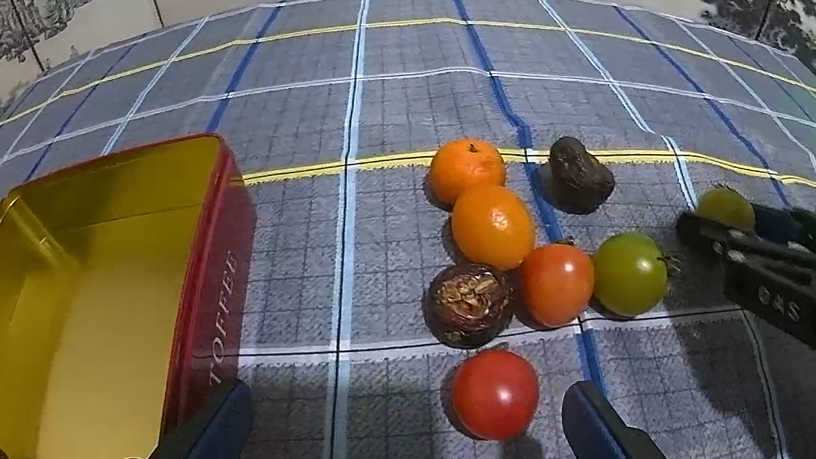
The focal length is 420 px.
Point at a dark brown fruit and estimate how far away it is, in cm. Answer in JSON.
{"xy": [467, 307], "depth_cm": 15.7}
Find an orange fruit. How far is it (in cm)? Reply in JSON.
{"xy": [490, 220], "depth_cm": 16.8}
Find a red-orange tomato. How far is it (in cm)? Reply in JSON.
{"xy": [554, 273], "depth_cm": 15.3}
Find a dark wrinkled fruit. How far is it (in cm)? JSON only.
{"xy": [581, 177], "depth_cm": 18.8}
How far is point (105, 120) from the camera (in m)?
0.296
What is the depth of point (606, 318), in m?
0.168
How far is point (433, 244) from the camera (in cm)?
19.8
